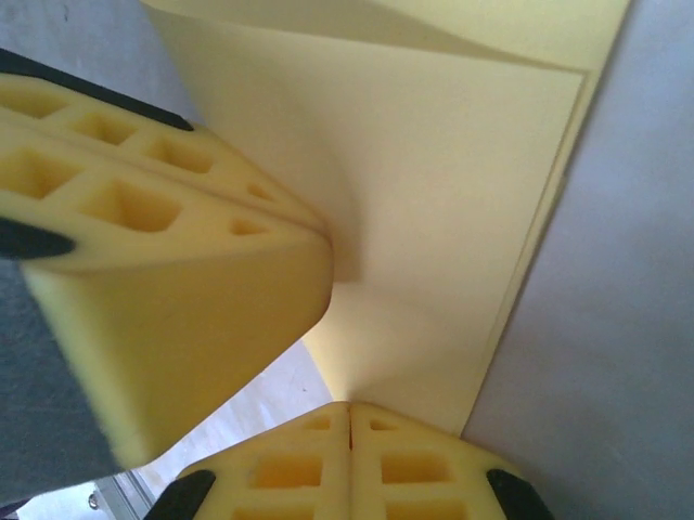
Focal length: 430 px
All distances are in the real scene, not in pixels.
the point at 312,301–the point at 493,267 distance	3 cm.
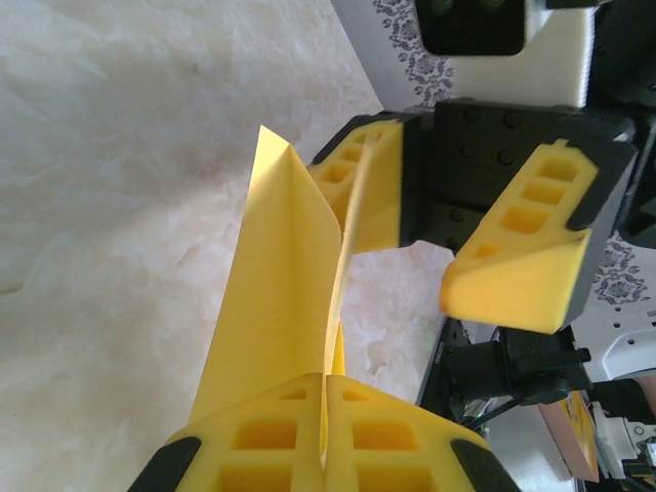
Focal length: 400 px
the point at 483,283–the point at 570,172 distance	5 cm.
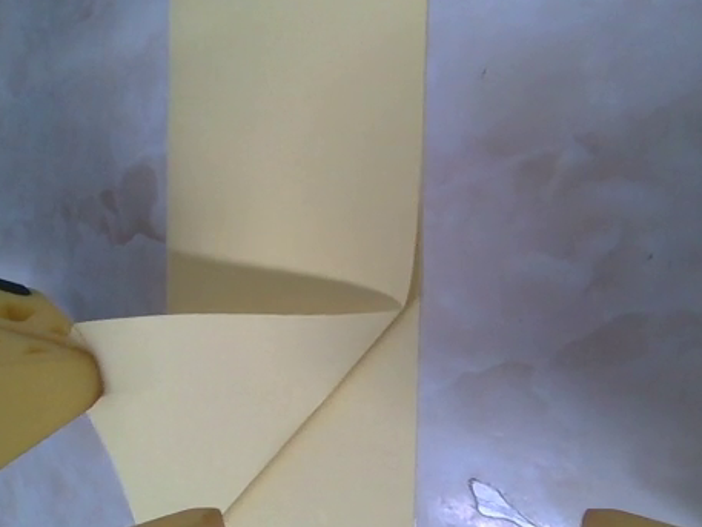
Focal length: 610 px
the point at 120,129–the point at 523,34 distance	16 cm.
